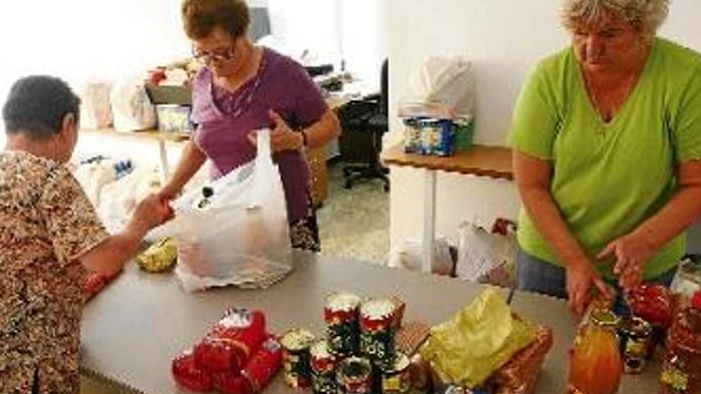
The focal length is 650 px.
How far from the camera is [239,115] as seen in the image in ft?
5.73

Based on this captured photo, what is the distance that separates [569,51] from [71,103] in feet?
3.34

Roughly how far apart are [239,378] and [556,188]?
779 mm

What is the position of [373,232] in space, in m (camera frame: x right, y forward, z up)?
(0.14, 4.06, -0.22)

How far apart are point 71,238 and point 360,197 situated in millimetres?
3635

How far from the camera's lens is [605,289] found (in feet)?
4.20

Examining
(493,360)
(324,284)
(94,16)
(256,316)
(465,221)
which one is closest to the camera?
(493,360)

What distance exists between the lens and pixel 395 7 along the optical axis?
2905 millimetres

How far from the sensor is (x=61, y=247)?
117cm

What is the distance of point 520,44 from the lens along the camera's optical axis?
2665 mm

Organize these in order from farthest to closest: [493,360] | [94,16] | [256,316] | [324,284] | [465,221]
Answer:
[94,16]
[465,221]
[324,284]
[256,316]
[493,360]

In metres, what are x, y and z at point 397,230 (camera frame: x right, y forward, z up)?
(0.23, 3.23, -0.17)

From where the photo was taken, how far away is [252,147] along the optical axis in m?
1.73

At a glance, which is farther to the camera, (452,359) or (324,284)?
(324,284)

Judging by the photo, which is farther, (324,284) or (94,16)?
(94,16)

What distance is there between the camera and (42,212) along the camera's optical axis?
1.17m

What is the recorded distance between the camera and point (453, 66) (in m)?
2.68

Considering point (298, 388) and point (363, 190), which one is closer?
point (298, 388)

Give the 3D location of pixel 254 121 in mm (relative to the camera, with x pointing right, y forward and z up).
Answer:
(-257, 1740, 203)

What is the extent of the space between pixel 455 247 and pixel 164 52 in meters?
2.66

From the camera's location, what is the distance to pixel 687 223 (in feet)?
4.29

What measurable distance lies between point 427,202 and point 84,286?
1605mm

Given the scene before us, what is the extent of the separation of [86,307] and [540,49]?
1.98 metres
